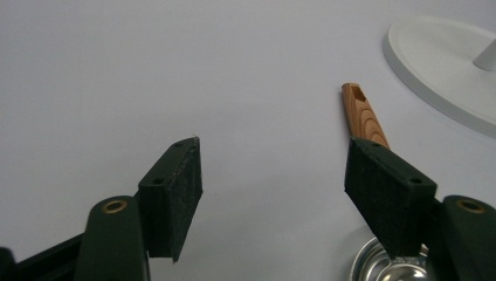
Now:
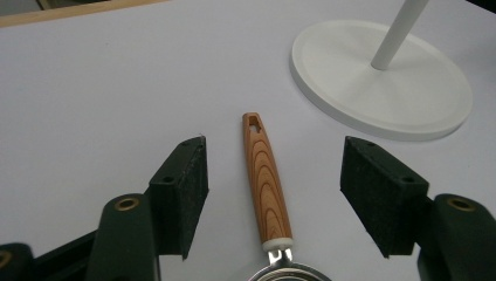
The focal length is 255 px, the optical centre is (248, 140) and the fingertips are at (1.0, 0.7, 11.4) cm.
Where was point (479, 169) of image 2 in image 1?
out of view
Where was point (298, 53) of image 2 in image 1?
[395, 39]
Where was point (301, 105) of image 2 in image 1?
[398, 89]
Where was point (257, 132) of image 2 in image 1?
[363, 101]
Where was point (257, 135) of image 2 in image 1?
[363, 103]
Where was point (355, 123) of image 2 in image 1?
[459, 114]
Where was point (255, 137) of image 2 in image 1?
[361, 105]
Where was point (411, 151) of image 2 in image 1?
out of view
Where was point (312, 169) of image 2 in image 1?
[415, 150]
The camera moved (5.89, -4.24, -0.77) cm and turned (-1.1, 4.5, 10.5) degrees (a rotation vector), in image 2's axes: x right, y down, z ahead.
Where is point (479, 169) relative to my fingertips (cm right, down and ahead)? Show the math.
Match in image 1: out of view, so can't triangulate
Depth by eye ≈ 22.8 cm
Right of the camera ≈ 20.9 cm
Down from the camera ≈ 2.6 cm
Offset = (right, down, depth) - fingertips = (20.9, 2.6, 22.8) - (1.0, 0.7, 11.4) = (19.9, 1.9, 11.4) cm
Between the fingers? no
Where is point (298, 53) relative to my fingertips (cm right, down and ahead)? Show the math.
Match in image 1: (395, 39)
Lens distortion: small
Without the rotation = (395, 39) rotated by (1.1, -4.5, -10.5) degrees = (350, 15)
Shift in x = 350 - 298 = 52 px
Pixels from centre = 350 - 248 = 102 px
Depth = (focal length * move right - pixels from centre * move ahead) / shift = (255 * 5.89 - 102 * (-0.77)) / 52 = (1501.95 - (-78.54)) / 52 = 1580.49 / 52 = 30.4 cm
Right of the camera ≈ 6.1 cm
Down from the camera ≈ -10.5 cm
Offset = (right, down, depth) - fingertips = (6.1, -10.5, 30.4) - (1.0, 0.7, 11.4) = (5.1, -11.2, 19.0) cm
Between the fingers? no
